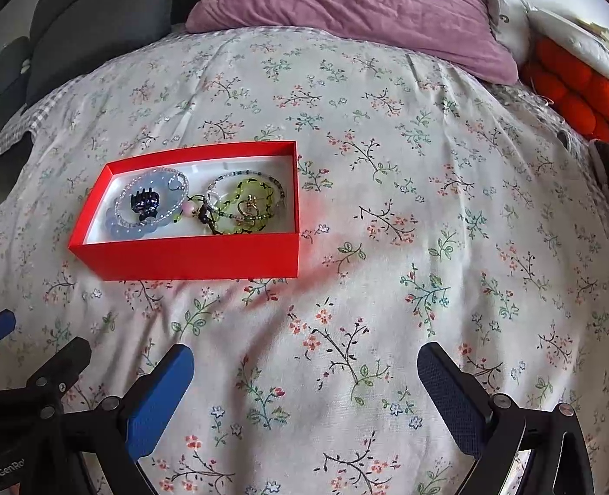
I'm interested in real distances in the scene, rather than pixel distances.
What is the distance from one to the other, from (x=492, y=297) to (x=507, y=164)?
0.718 ft

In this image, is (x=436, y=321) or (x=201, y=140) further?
(x=201, y=140)

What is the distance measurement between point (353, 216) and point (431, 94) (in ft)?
0.851

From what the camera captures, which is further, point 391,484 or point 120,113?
point 120,113

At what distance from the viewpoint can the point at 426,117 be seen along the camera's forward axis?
0.303 m

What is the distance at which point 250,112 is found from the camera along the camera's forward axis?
0.297 metres

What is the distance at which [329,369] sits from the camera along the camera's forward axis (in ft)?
0.539

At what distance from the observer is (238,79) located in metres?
0.319

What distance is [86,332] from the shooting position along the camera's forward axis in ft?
0.540

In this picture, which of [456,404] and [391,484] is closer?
[456,404]

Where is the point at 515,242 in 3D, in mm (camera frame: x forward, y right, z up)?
(222, 226, 11)

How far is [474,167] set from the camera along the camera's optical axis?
26.6 centimetres

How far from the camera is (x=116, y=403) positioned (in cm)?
5.8

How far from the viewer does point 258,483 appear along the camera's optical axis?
0.119 metres

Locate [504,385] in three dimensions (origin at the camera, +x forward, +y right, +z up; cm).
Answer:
(14.3, 15.6, -10.3)

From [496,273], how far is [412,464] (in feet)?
0.594

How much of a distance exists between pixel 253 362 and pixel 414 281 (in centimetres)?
13.6

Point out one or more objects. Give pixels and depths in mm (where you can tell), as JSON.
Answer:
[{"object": "floral bedspread", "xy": [436, 224], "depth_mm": 224}, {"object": "purple pillow", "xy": [349, 7]}, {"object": "blue bead bracelet", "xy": [121, 229]}, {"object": "red box", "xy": [193, 261], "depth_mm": 171}]
